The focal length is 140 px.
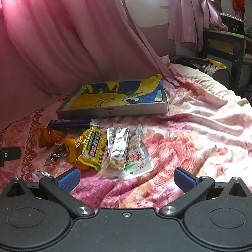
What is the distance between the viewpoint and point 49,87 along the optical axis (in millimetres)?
610

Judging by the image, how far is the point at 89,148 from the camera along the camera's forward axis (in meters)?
0.307

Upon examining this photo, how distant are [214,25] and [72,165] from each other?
3.356ft

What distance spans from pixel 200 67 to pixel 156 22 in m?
0.386

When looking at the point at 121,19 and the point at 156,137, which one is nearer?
the point at 156,137

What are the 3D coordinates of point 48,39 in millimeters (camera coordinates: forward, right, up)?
(494, -342, 392)

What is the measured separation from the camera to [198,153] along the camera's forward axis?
0.288m

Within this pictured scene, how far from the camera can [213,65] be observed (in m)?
0.606

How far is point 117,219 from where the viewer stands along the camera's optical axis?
49 mm

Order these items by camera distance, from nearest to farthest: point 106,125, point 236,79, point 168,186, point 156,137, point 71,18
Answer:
point 168,186 → point 156,137 → point 106,125 → point 71,18 → point 236,79

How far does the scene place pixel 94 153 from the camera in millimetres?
311

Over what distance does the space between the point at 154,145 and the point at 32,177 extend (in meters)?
0.311

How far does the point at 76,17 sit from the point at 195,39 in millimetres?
664

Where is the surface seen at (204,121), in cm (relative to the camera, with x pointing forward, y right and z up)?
(38.6, 23.3, 1.5)

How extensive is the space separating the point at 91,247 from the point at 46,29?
2.383 feet

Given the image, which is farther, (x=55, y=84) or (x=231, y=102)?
(x=55, y=84)

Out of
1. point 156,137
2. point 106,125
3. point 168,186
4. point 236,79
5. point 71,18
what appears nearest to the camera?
point 168,186

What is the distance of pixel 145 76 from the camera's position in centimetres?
66.9

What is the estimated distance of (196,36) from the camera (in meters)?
0.703

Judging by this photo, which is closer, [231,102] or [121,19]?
[231,102]

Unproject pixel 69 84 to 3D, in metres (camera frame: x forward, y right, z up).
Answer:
(0.633, -0.266, 0.200)

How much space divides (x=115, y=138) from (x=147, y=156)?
83 mm

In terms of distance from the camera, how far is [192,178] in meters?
0.095
